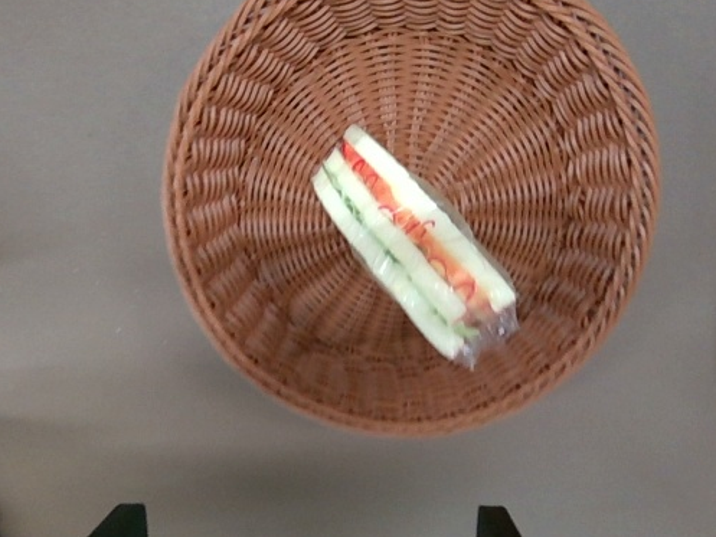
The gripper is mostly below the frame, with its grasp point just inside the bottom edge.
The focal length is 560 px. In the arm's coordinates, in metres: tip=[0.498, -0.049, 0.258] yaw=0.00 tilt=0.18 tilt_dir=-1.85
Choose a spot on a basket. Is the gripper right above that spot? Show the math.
Basket: pixel (238, 269)
Where the gripper would land: (355, 294)
Offset right in the image ≈ -0.079 m
Offset up in the image ≈ 0.020 m
Image right, in the arm's axes = (cos(yaw), sin(yaw)) = (cos(0.00), sin(0.00)) = (1.000, 0.000)
Image up, in the arm's axes = (-sin(yaw), cos(yaw)) = (0.000, 1.000)
Move = offset right × image right + offset up × image up = -0.079 × (1.000, 0.000) + 0.020 × (0.000, 1.000) = (-0.079, 0.020) m
New position = tip + move = (0.498, -0.049) + (-0.079, 0.020) = (0.419, -0.029) m
Length of the move = √((-0.079)² + 0.020²) = 0.081 m
Lined up (within 0.02 m)? 0.081 ≥ 0.02, so no
